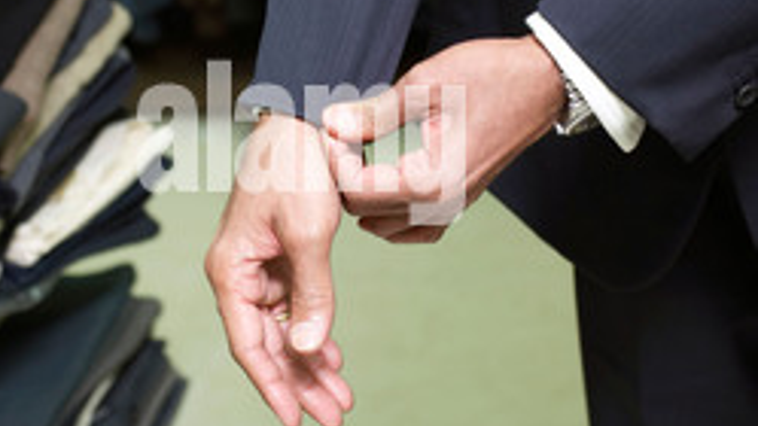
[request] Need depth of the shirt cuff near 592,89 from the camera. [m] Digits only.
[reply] 1.160
